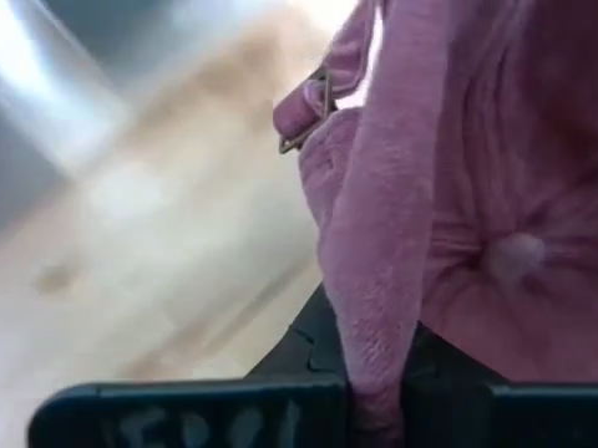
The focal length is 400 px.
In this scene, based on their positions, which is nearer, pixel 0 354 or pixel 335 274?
pixel 335 274

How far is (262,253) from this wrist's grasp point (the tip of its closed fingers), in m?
0.118

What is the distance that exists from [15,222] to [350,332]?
0.217 meters

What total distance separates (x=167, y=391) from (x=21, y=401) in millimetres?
210

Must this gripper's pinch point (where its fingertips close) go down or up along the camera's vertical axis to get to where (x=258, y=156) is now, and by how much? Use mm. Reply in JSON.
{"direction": "up", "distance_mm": 60}

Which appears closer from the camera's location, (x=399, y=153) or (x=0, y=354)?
(x=399, y=153)

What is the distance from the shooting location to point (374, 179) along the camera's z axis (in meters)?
0.079

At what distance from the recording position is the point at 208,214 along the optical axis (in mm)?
227

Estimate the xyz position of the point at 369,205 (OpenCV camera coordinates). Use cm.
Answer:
(1.4, -0.4, 7.8)

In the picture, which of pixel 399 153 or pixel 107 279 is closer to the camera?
pixel 399 153

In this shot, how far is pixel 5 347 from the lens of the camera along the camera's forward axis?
0.201m

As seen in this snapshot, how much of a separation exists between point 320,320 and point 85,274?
6.98 inches

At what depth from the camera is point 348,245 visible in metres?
0.078

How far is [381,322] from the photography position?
71mm

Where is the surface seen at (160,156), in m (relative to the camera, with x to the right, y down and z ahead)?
(-0.080, -0.039, 0.236)

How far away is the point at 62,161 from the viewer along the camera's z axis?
0.760 feet

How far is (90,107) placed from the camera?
24.2cm

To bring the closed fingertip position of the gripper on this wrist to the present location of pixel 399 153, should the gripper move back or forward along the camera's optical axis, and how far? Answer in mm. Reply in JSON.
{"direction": "back", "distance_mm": 30}

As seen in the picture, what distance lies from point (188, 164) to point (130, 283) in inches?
2.87

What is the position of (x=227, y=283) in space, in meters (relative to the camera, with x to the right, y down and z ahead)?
(-0.038, 0.031, 0.216)

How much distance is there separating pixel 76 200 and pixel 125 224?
0.100 ft

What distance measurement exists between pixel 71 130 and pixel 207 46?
0.097 m

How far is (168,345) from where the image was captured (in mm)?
205

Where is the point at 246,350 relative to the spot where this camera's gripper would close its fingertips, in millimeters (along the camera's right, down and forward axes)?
(-42, 45, 98)

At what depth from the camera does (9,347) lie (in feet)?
0.659
